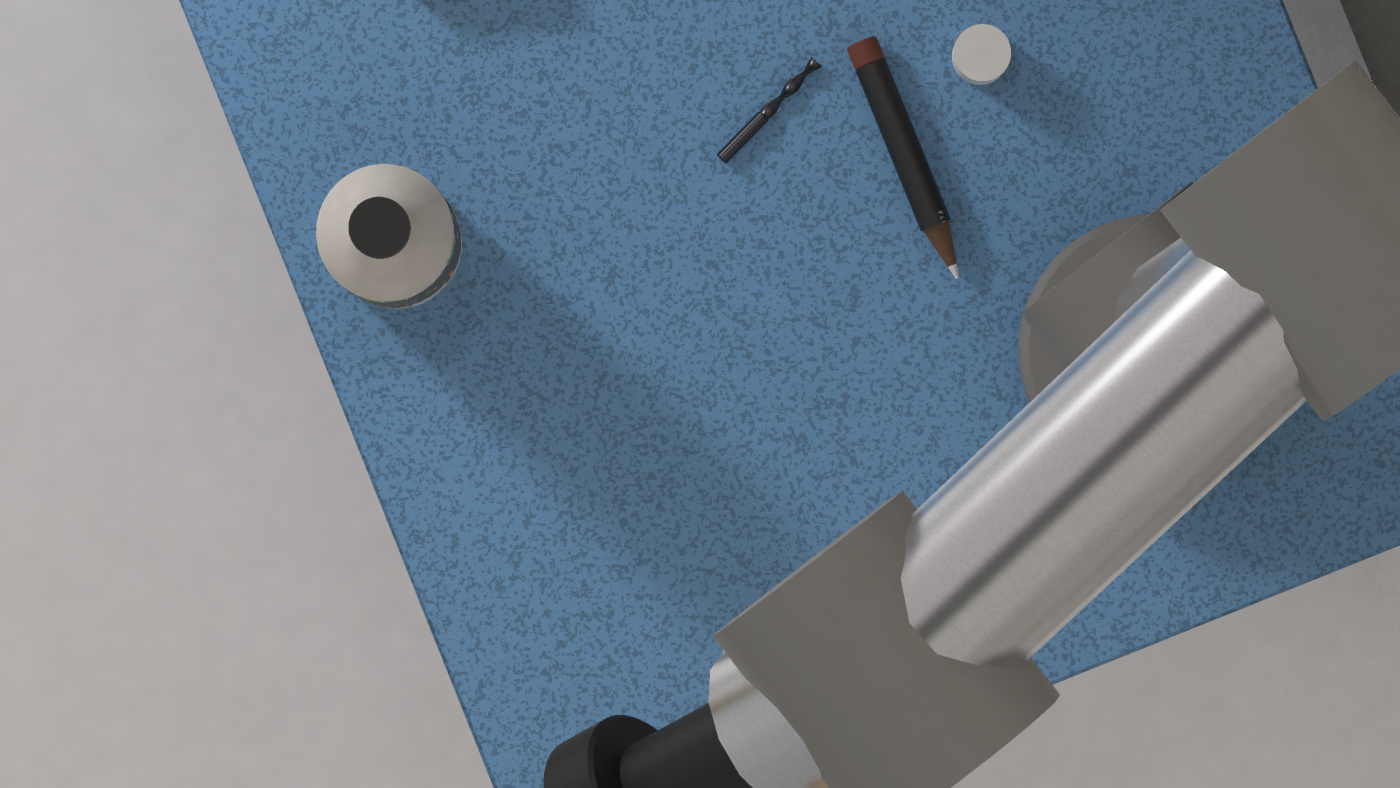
the bottle at (389, 236) z-depth: 2.95 m
Distance (the marker at (903, 147), the bottle at (389, 236)): 0.30 m
the cylinder at (981, 54) distance from the spot at (1209, 513): 0.26 m
the spot at (916, 171) depth value: 3.10 m
line length the spot at (409, 277) to the spot at (1351, 284): 0.62 m
the cylinder at (981, 54) camera depth: 3.09 m
the marker at (903, 147) distance from lens: 3.10 m
